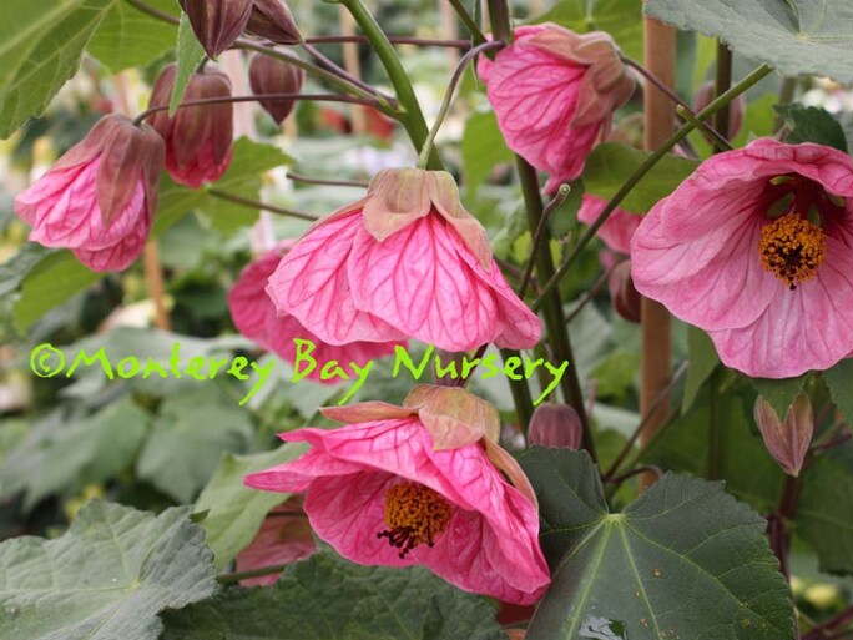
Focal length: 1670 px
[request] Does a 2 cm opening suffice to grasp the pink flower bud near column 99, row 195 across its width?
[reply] No.
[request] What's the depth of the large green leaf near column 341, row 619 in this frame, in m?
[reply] 0.385 m.
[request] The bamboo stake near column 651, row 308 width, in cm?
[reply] 0.8 cm.
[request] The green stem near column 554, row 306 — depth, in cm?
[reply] 40.0 cm.
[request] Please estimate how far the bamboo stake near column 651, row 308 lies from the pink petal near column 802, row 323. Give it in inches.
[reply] 3.1 in.
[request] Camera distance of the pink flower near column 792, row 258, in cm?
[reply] 36.8 cm.
